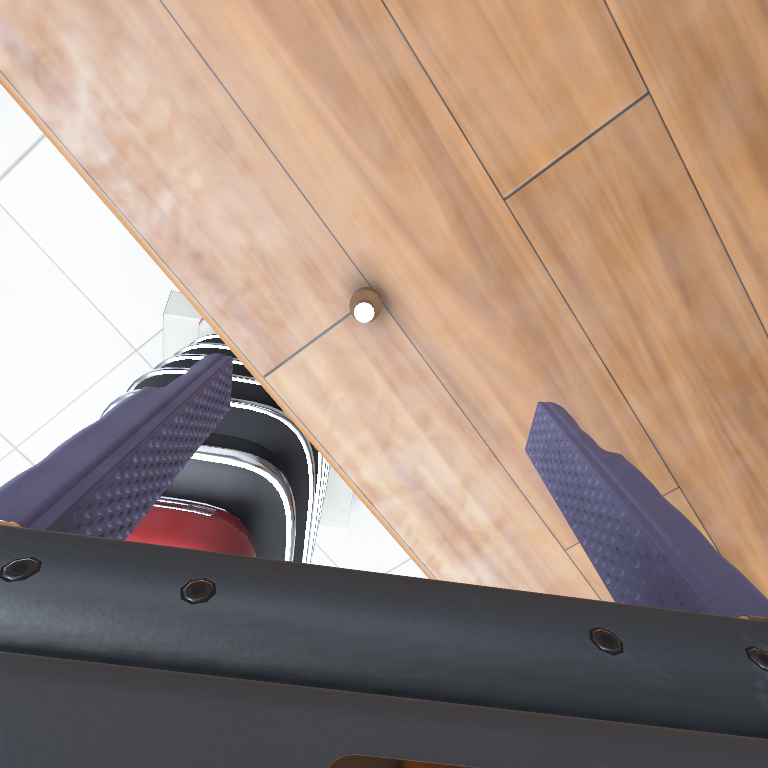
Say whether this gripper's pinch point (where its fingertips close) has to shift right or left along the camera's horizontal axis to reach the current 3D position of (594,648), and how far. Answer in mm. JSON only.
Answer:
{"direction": "right", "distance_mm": 30}

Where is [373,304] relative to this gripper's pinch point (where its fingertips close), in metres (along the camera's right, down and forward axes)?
(-0.008, -0.074, 0.188)

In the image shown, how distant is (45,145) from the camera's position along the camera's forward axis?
1156 mm

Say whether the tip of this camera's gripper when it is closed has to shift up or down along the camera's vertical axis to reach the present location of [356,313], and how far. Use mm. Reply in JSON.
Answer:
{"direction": "up", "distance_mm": 65}

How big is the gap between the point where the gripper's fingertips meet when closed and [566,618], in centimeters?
14.0

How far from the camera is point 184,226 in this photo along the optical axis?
15.97 inches

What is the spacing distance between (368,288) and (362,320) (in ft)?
0.138

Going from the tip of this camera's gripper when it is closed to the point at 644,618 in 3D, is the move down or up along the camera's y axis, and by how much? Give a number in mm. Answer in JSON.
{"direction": "down", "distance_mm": 28}

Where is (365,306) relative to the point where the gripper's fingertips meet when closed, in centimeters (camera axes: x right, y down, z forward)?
(-1.4, -7.0, 17.4)

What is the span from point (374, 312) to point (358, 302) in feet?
0.054

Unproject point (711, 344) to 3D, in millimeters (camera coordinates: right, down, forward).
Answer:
(295, -36, 437)

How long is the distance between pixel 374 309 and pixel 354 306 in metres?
0.018

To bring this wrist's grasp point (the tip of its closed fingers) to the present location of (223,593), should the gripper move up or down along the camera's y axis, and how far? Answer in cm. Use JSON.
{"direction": "down", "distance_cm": 2.0}

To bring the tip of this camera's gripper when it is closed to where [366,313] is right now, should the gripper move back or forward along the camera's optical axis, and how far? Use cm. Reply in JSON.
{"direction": "forward", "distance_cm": 17.6}

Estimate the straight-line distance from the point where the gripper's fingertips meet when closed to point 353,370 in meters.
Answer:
0.241

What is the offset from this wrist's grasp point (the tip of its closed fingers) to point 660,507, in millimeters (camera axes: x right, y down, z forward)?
(76, 25, -75)

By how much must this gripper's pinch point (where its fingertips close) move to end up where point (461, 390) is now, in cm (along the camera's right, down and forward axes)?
(7.2, -0.3, 24.5)

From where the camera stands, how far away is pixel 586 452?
6.40 inches

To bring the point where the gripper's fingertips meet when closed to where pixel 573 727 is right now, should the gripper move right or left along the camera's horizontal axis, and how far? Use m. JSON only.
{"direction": "right", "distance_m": 0.022}

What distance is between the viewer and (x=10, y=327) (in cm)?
130.3
